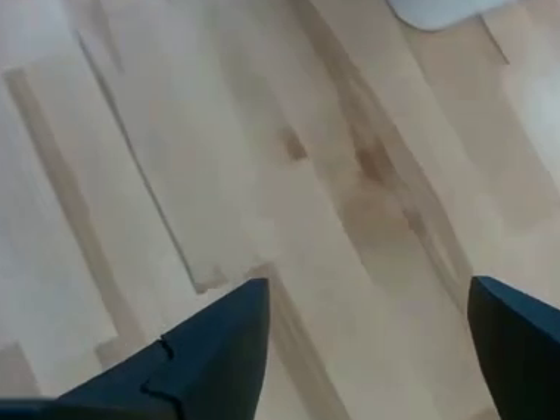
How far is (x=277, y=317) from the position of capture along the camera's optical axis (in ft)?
0.852

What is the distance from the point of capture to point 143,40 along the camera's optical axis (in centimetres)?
28.6

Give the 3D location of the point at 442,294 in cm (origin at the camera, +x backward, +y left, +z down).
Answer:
(-26.5, -9.3, 4.8)

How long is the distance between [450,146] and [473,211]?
4.2cm

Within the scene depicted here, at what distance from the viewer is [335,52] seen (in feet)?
0.951

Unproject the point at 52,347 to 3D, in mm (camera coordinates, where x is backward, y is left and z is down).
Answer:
(-254, 114, 69)

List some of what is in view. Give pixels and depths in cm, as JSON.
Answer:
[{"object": "desk planks", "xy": [161, 134], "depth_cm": 27.6}]

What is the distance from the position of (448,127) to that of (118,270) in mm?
205

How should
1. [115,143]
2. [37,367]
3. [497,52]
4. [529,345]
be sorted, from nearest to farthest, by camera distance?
[529,345] < [37,367] < [115,143] < [497,52]

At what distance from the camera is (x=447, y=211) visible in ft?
0.899

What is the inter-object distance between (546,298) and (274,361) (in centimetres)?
16.2

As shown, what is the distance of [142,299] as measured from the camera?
10.22 inches

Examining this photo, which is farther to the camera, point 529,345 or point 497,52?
point 497,52

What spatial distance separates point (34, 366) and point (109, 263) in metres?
0.061

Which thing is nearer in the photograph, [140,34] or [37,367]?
[37,367]

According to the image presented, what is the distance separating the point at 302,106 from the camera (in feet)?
0.927

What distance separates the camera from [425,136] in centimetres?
28.2

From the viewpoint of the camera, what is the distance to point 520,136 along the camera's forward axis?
285mm
